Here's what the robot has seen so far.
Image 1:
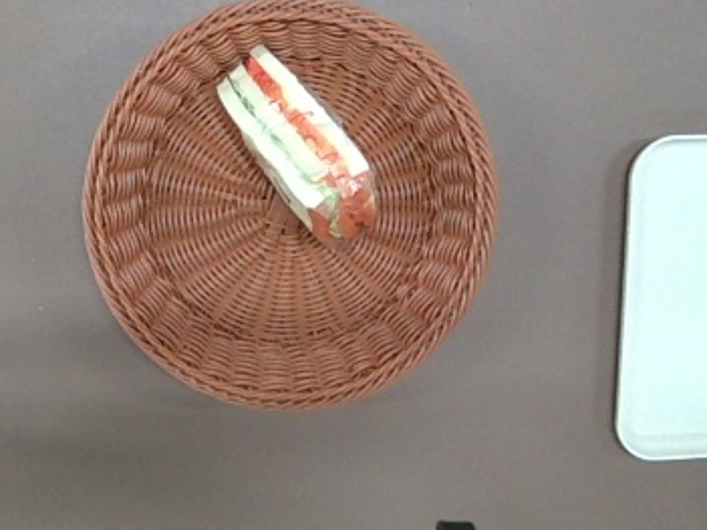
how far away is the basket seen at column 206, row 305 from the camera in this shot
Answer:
599 millimeters
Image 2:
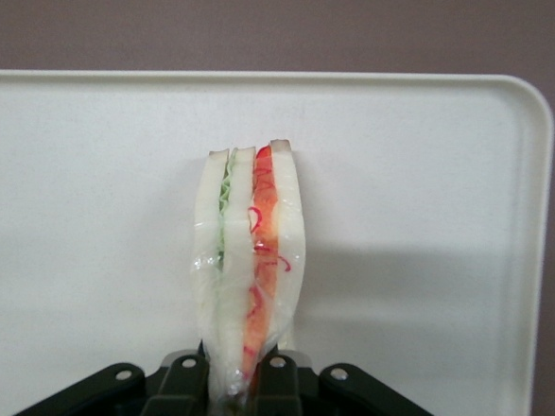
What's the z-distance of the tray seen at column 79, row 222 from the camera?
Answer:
237 millimeters
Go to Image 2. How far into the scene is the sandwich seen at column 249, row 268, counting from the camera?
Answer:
137 millimeters
